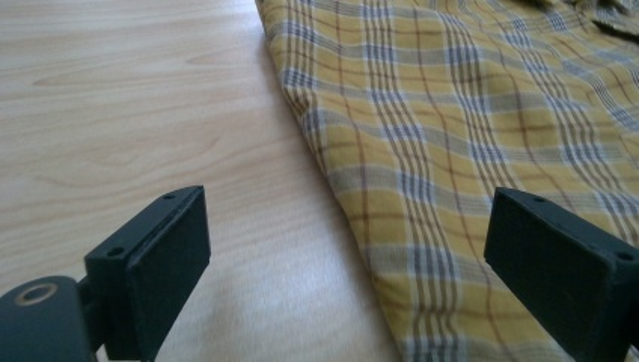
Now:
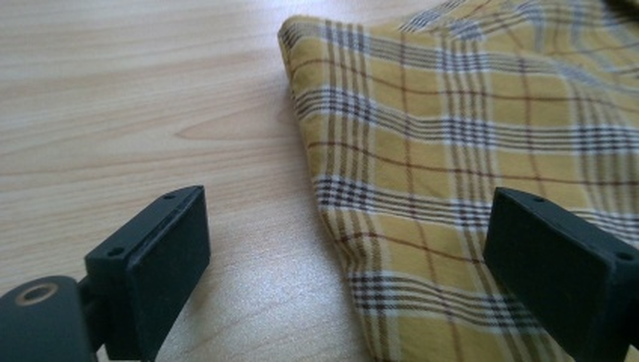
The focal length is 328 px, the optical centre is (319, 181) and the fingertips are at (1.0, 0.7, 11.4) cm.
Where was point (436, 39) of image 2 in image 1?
out of view
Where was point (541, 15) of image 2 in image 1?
out of view
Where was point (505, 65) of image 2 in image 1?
[404, 14]
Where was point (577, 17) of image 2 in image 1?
out of view
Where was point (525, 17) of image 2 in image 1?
out of view
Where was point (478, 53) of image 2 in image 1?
[387, 7]
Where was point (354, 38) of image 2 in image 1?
out of view
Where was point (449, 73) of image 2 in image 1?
[368, 19]
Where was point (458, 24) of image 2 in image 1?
out of view
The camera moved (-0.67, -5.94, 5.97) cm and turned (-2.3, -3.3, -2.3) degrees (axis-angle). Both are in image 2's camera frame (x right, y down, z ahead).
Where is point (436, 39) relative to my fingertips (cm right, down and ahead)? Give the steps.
Match in image 1: out of view, so can't triangulate
Depth ≈ 12.9 cm
Right of the camera = (x - centre x) × depth / focal length = (436 - 319) × 12.9 / 328 = 4.6 cm
Down from the camera = (y - centre y) × depth / focal length = (39 - 181) × 12.9 / 328 = -5.6 cm
Offset = (right, down, depth) - fingertips = (4.6, -5.6, 12.9) - (1.0, 0.7, 11.4) = (3.6, -6.3, 1.5) cm
If I closed now, would that point be between the fingertips? no
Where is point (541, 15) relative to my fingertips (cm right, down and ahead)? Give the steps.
Match in image 1: out of view, so can't triangulate
Depth ≈ 14.9 cm
Right of the camera = (x - centre x) × depth / focal length = (541 - 319) × 14.9 / 328 = 10.1 cm
Down from the camera = (y - centre y) × depth / focal length = (15 - 181) × 14.9 / 328 = -7.5 cm
Offset = (right, down, depth) - fingertips = (10.1, -7.5, 14.9) - (1.0, 0.7, 11.4) = (9.1, -8.2, 3.5) cm
If I closed now, would that point be between the fingertips? no
